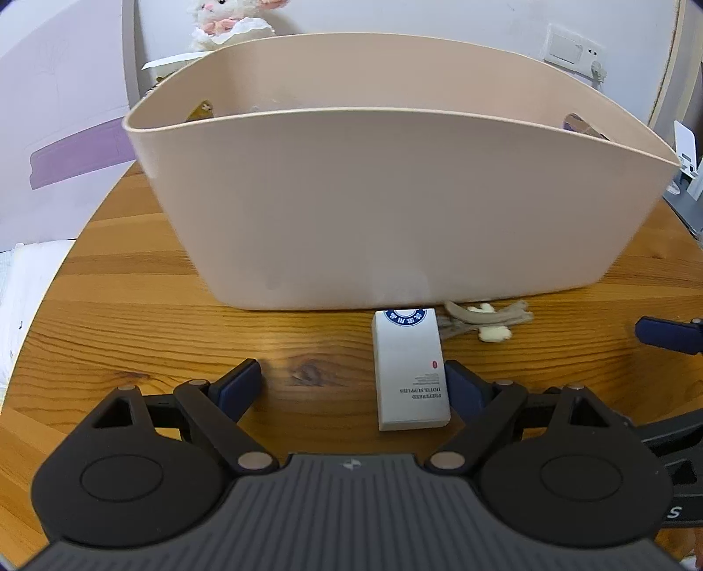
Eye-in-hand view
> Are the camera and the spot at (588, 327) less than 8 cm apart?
no
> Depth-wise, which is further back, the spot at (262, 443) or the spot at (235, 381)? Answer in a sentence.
Depth comparison of the spot at (262, 443) and the spot at (235, 381): the farther is the spot at (262, 443).
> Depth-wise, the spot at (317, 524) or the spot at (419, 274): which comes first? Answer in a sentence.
Of the spot at (317, 524) and the spot at (419, 274), the camera is closer to the spot at (317, 524).
